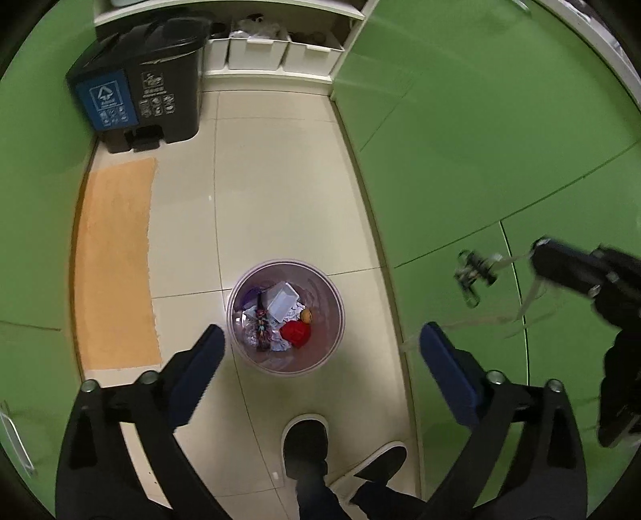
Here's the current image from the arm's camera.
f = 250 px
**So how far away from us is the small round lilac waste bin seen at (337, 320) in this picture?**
roughly 44.8 centimetres

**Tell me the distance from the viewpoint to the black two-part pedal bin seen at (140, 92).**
roughly 39.7 centimetres

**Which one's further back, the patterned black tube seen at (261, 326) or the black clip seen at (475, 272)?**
the patterned black tube

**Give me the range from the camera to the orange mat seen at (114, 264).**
roughly 49.1 centimetres

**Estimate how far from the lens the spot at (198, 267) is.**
roughly 57.4 centimetres

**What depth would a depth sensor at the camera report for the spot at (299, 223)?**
roughly 69.5 centimetres

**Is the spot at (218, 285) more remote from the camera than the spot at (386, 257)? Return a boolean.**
false

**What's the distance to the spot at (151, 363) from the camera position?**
roughly 46.5 centimetres

